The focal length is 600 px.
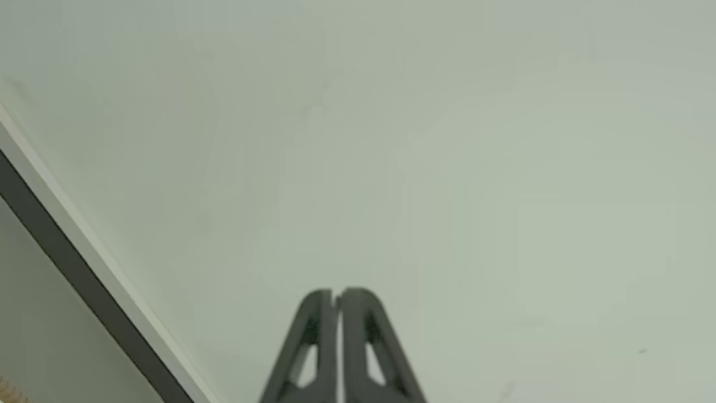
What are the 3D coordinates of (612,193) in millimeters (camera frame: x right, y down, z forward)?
(251, -7, 610)

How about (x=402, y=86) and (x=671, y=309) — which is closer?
(x=402, y=86)

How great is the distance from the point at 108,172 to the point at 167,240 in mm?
98

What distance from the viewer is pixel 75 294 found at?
71.0cm

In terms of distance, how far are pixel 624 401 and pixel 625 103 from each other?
1.277 ft

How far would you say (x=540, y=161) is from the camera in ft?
1.962

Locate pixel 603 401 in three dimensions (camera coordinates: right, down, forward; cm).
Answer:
(30.7, 25.0, 74.4)

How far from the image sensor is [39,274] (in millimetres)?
669

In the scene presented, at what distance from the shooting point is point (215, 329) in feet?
2.402

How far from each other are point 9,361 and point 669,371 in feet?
2.441

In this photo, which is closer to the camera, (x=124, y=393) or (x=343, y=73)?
(x=343, y=73)

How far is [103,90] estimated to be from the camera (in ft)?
1.939

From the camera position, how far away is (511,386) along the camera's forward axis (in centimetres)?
74.3

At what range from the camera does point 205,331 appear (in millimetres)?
736

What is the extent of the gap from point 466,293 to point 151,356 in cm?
41.1

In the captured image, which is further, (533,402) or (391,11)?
(533,402)

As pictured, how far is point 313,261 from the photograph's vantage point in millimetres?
672

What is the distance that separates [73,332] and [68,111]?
0.265m

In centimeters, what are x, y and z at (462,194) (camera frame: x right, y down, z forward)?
(10.6, -0.6, 62.0)

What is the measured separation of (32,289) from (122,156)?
0.629ft

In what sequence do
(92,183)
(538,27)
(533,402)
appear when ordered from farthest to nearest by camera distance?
(533,402), (92,183), (538,27)

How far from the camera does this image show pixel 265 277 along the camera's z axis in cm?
68.8

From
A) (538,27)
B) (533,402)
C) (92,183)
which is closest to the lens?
(538,27)
